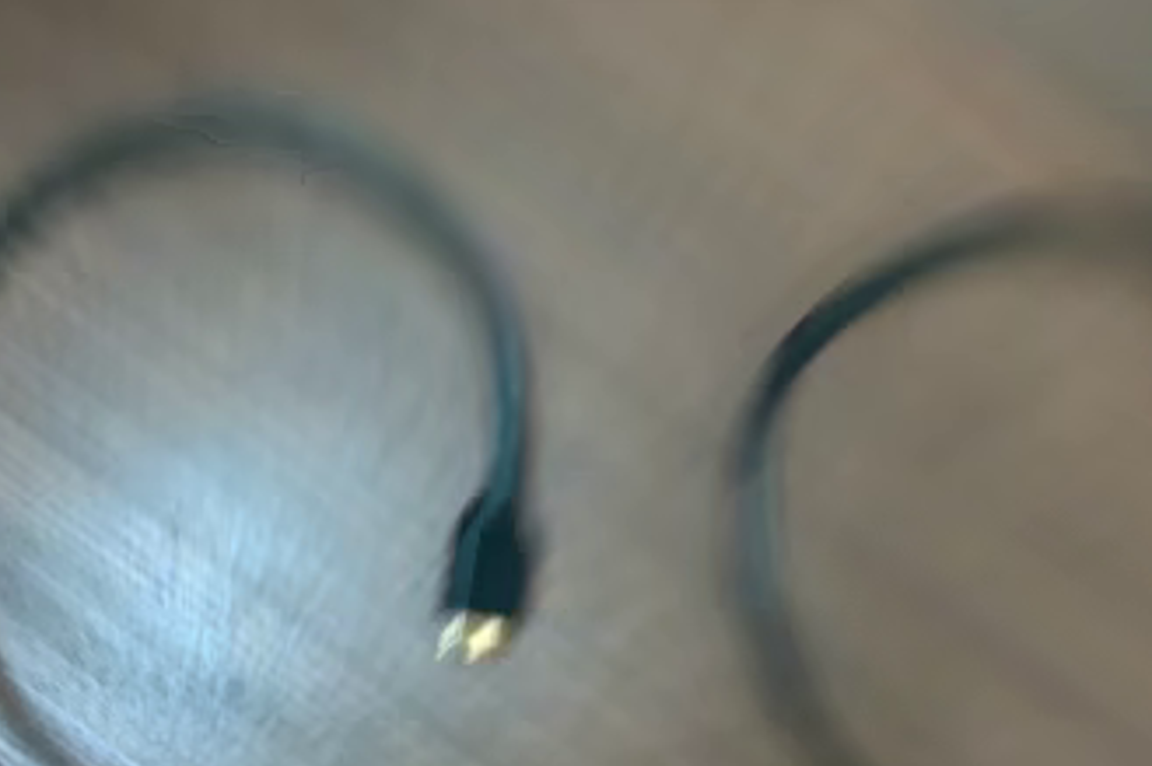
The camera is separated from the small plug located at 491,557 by 22.9 cm.
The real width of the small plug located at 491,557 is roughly 1.7 cm.
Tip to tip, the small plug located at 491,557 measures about 3.3 cm.
